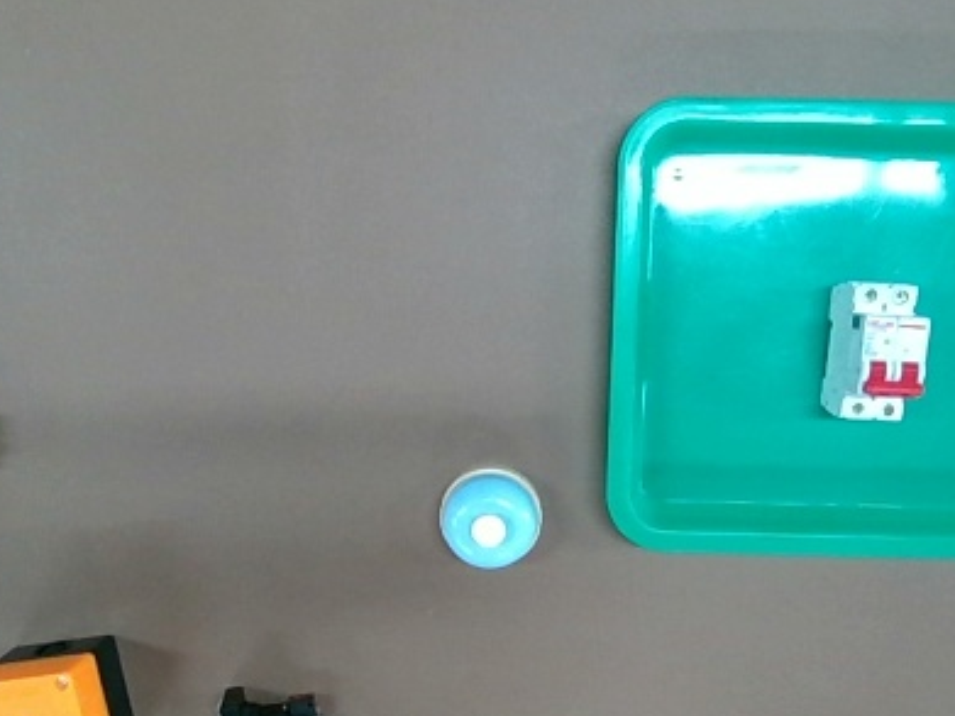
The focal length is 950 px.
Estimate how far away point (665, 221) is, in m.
0.56
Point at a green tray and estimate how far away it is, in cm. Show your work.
Location: (707, 524)
Endpoints: (901, 556), (912, 104)
Size in pixels = sqrt((912 - 901)^2 + (556 - 104)^2) = 452 px
Physical size ≈ 26.3 cm
Depth = focal length * physical size / size in pixels = 950 * 26.3 / 452 = 55.3 cm
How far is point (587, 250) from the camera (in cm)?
57.0
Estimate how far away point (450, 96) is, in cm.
55.4
